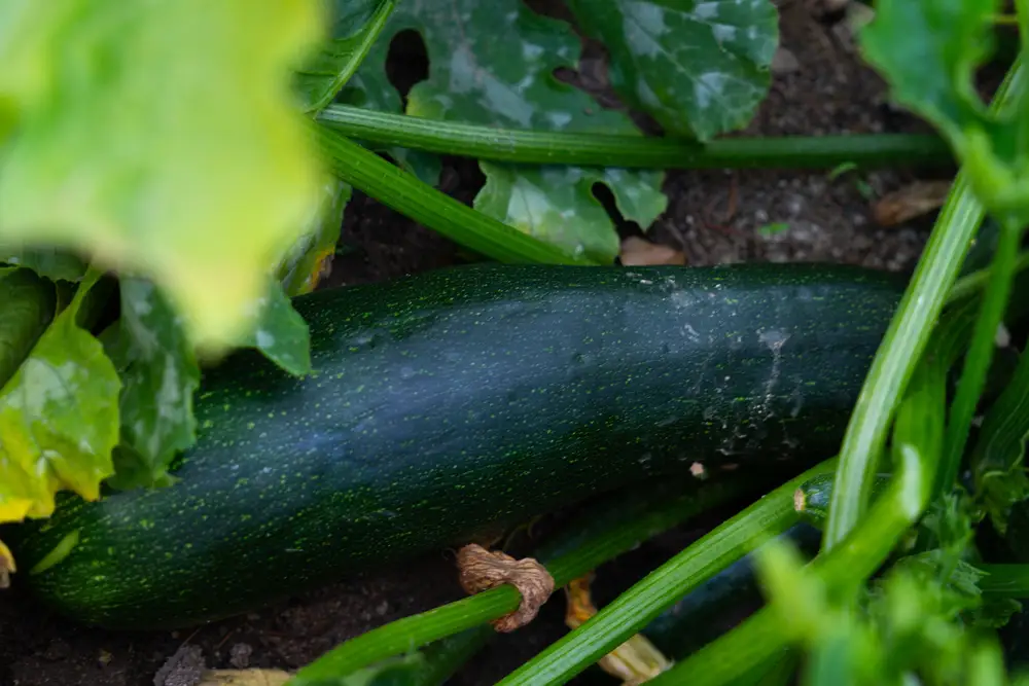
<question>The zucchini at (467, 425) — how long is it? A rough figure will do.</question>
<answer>Approximately 12 in.</answer>
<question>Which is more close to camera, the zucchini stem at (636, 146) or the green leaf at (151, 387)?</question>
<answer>The nearer one is the green leaf.</answer>
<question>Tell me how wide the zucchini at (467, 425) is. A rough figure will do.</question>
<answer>About 3 in.</answer>
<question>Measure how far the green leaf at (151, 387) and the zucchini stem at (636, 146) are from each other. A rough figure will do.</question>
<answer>It's about 9 in.</answer>
